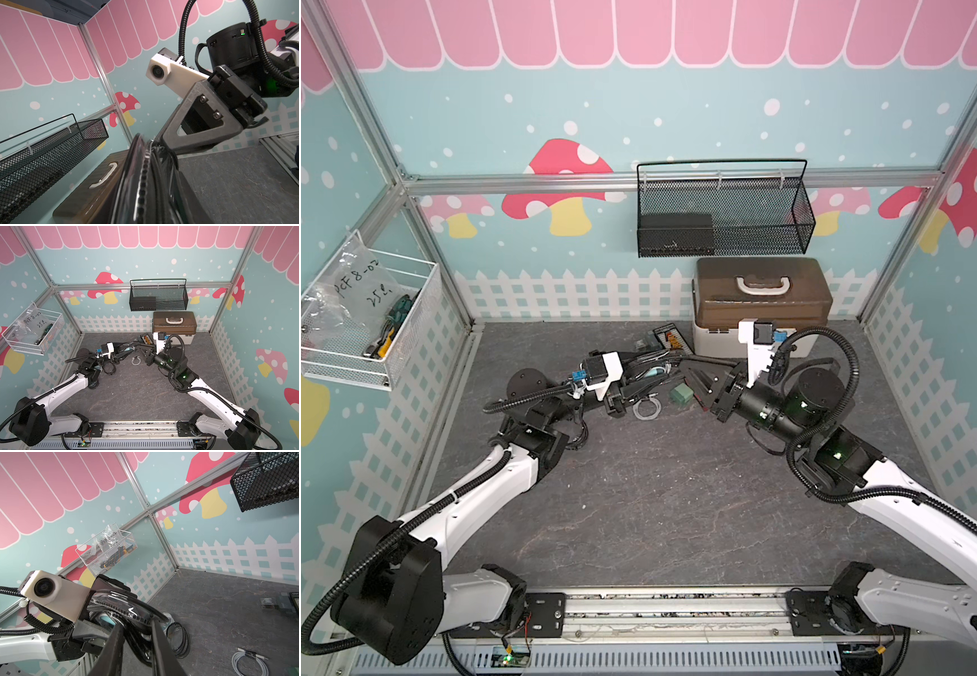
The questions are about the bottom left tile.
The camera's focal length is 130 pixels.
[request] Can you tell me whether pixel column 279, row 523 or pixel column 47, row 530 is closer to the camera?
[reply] Pixel column 279, row 523
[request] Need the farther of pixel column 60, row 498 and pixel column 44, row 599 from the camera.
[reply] Pixel column 60, row 498
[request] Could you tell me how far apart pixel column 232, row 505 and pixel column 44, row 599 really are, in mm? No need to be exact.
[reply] 606 mm
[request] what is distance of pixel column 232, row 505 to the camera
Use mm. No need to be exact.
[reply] 493 mm
